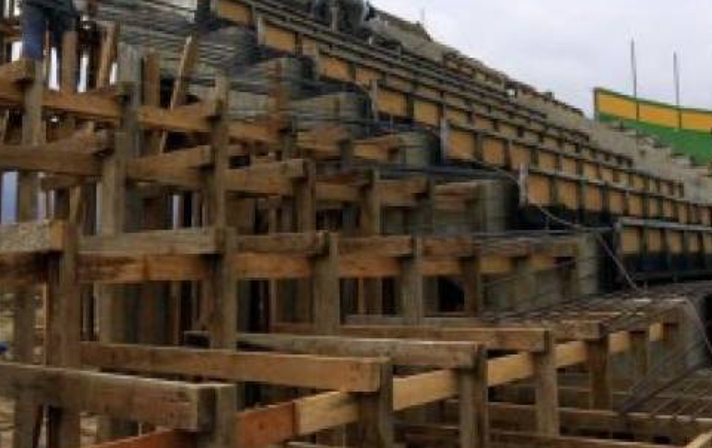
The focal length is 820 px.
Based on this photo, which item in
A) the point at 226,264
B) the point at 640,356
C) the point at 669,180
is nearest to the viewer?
the point at 226,264

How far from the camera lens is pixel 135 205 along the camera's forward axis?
5977mm

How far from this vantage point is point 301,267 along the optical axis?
15.3ft

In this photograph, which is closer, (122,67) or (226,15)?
(122,67)

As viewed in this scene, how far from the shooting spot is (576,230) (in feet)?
25.9

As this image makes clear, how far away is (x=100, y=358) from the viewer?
4.18 m

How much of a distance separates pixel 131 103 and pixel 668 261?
20.6 ft

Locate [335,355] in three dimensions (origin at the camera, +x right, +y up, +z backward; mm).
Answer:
(-91, -643, -4033)

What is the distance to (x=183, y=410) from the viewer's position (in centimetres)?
260

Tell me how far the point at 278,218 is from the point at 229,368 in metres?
3.73

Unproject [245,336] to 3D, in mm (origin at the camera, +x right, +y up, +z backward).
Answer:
(-593, -610, -4525)

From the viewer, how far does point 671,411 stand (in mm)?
4891

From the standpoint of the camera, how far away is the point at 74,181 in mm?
5956

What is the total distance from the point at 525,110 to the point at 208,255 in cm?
1475

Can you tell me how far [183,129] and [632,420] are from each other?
364 cm

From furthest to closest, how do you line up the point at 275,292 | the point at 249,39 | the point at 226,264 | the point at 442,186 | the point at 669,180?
the point at 669,180, the point at 249,39, the point at 442,186, the point at 275,292, the point at 226,264

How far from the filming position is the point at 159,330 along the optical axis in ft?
20.9

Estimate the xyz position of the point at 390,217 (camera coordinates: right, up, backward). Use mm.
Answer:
(336, 65, -7584)

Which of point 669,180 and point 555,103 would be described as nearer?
point 669,180

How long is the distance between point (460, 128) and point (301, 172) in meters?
3.61

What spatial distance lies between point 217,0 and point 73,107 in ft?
19.5

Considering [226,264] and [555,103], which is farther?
[555,103]

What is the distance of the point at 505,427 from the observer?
5114mm
